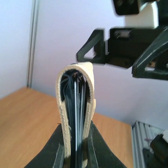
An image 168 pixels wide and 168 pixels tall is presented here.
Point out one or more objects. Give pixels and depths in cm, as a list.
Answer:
- holder (61, 105): 6.7 cm

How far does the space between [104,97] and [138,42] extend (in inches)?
24.42

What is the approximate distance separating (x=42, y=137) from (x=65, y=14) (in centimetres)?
61.8

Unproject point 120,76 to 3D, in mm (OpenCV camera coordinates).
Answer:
(197, -39, 756)

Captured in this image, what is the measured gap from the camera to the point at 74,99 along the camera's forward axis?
0.070m

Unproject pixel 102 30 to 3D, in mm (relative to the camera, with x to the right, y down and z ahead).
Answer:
(31, -90, 231)

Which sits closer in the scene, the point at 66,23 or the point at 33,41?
the point at 66,23

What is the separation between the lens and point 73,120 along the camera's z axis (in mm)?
70

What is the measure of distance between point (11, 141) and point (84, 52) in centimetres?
46.9

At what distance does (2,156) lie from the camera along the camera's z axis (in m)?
0.435

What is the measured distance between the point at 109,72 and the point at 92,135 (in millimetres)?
707

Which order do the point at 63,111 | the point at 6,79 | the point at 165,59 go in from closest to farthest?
the point at 63,111 < the point at 165,59 < the point at 6,79

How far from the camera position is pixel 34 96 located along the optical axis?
80.7cm

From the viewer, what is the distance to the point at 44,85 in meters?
0.896

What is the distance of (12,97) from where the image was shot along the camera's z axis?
74.3cm

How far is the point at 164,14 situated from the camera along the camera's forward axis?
0.789 feet

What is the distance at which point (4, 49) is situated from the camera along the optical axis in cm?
63.6

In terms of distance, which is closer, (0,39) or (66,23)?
(0,39)
